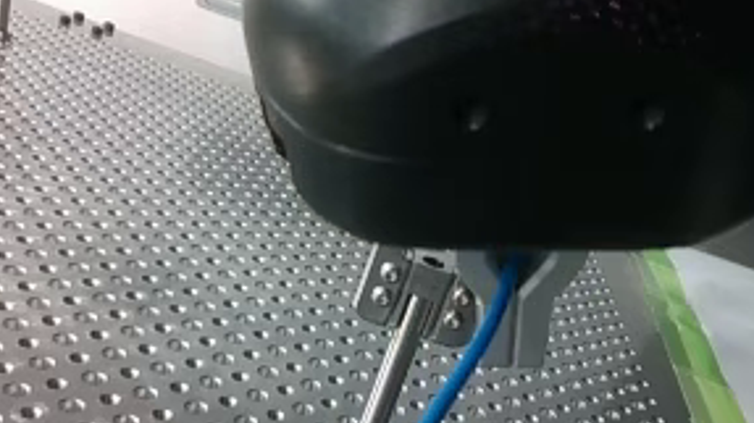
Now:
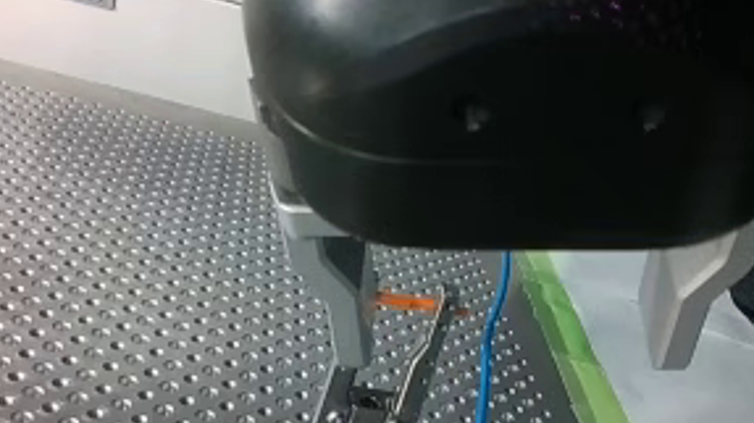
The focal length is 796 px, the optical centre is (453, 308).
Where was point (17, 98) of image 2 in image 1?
[163, 73]
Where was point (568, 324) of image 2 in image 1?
[694, 343]
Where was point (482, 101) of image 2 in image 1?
on the gripper
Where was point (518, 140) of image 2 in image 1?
on the gripper
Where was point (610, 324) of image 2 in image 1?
[743, 353]
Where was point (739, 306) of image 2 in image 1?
out of view
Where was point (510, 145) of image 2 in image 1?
on the gripper
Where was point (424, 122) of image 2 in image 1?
on the gripper
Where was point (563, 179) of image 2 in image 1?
on the gripper
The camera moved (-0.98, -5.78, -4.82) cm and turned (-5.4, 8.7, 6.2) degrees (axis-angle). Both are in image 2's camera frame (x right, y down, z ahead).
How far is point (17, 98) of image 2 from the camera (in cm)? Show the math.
Match in image 1: (163, 73)
Lens distortion: small
Corrected for the turn = (163, 73) rotated by (5.4, -8.7, -6.2) degrees = (-27, 11)
Shift in y = 11 - 98 = -87 px
Pixels from centre = 11 - 308 = -297 px
Depth = (focal length × move down - pixels from centre × move ahead) / shift = (796 × (-5.78) - (-297) × (-4.82)) / (-87) = (-4600.88 - 1431.54) / (-87) = -6032.42 / (-87) = 69.3 cm
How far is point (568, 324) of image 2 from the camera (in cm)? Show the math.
Match in image 1: (694, 343)
Lens distortion: small
Corrected for the turn = (694, 343) rotated by (5.4, -8.7, -6.2) degrees = (566, 249)
Shift in y = 249 - 324 = -75 px
Pixels from centre = 249 - 308 = -59 px
Depth = (focal length × move down - pixels from centre × move ahead) / shift = (796 × (-5.78) - (-59) × (-4.82)) / (-75) = (-4600.88 - 284.38) / (-75) = -4885.26 / (-75) = 65.1 cm
